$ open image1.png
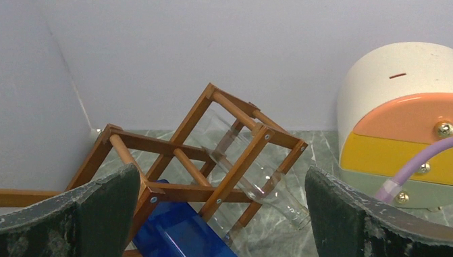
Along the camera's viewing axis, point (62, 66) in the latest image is 63.0 centimetres out.
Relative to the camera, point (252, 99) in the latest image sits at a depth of 66.5 centimetres.
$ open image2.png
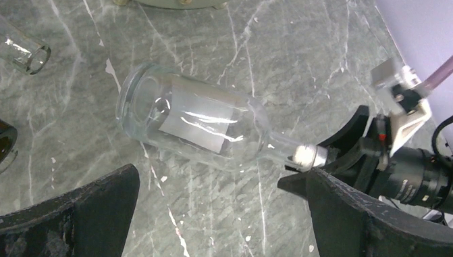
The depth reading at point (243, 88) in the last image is 46.4 centimetres.
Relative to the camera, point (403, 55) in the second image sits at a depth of 66.0 centimetres.
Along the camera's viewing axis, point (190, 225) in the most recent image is 37.6 centimetres out.
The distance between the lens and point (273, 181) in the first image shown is 40.0 centimetres.
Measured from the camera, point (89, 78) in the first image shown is 65.9 centimetres away.
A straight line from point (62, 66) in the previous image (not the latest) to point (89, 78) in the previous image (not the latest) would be 5.7 centimetres long.
